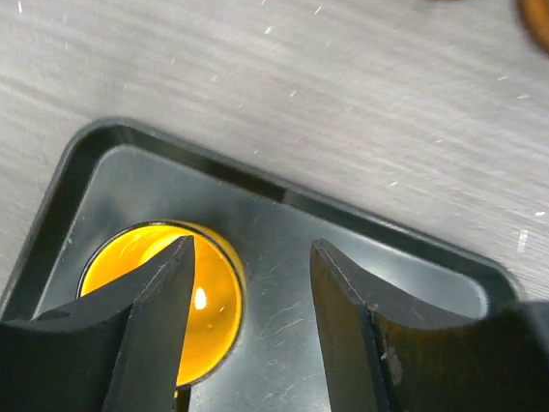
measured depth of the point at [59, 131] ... 0.280 metres
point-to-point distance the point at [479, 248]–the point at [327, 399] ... 0.159 metres
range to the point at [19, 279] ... 0.252 metres
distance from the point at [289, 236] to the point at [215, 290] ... 0.067 metres
